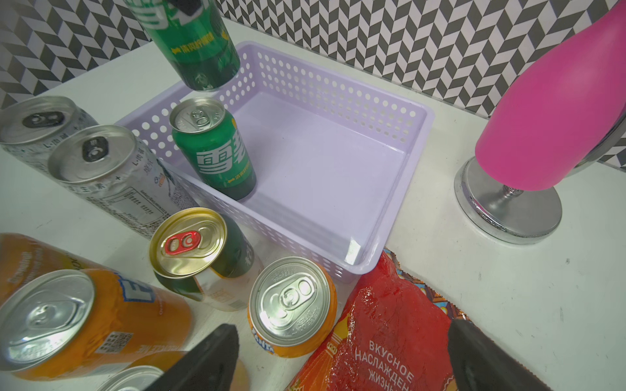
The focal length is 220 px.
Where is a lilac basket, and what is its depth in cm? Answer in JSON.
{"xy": [333, 136], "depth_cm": 37.6}
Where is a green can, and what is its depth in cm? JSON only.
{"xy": [205, 133], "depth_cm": 22.5}
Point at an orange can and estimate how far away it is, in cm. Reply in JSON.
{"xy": [83, 322], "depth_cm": 13.5}
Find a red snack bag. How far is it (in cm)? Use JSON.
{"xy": [383, 349], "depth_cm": 19.6}
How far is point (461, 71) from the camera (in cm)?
41.7
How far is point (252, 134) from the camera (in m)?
0.368
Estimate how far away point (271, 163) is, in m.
0.342
